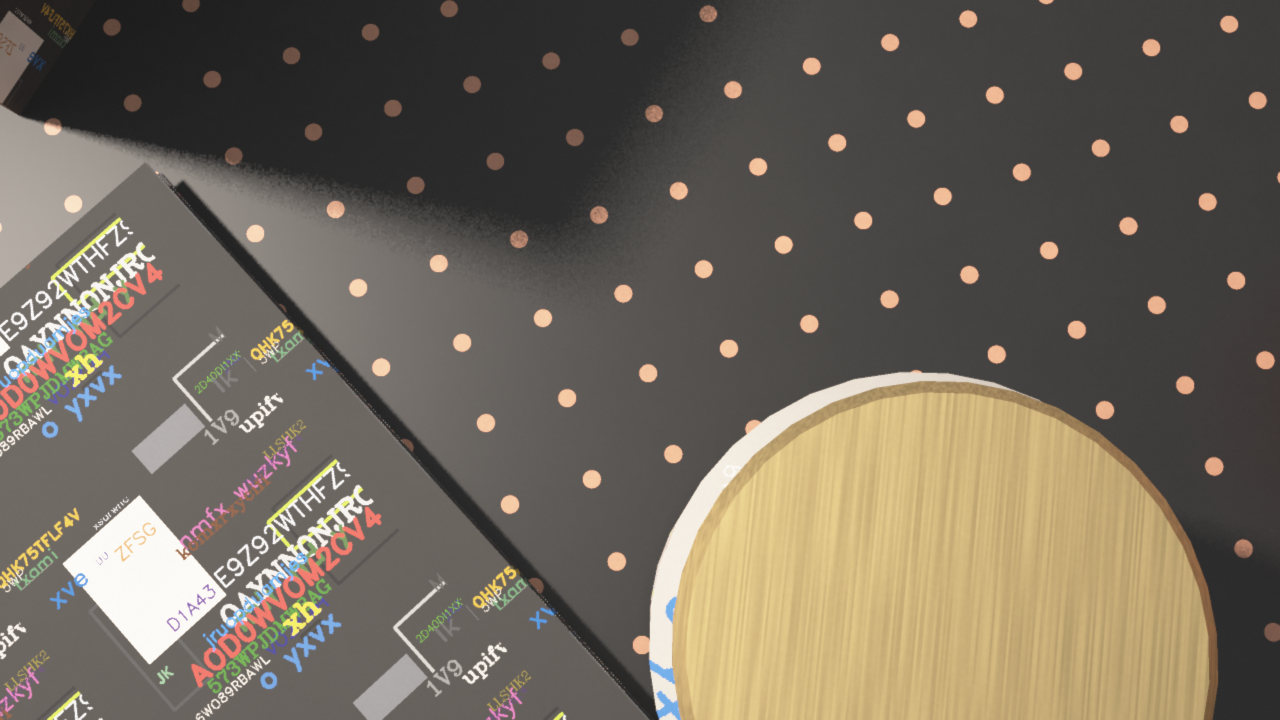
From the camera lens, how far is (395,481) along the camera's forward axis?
1.128ft

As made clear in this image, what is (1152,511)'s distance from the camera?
23.1 cm

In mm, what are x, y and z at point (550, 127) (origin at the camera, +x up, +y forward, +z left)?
(55, 365, 21)

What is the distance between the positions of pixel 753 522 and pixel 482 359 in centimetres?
14.0

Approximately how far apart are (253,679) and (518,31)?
161 millimetres

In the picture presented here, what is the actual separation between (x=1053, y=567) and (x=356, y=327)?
18.6 centimetres

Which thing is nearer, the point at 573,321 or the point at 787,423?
the point at 787,423

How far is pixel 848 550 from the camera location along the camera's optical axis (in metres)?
0.230

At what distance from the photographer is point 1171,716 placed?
227 mm

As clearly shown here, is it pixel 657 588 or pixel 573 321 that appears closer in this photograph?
pixel 657 588

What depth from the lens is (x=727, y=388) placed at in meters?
0.357

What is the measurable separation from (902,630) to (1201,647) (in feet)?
0.145

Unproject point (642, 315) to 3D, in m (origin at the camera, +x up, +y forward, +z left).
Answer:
(0.010, 0.359, -0.001)

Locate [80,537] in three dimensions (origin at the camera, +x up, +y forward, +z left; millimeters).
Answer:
(-39, 343, 124)

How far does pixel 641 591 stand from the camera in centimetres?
35.1

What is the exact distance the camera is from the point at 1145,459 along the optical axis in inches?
13.94

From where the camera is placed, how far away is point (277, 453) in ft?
1.131

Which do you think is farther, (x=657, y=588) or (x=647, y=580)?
(x=647, y=580)

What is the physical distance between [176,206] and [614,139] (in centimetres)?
10.2

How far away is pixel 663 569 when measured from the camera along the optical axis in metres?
0.249

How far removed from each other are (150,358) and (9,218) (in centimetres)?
5.3
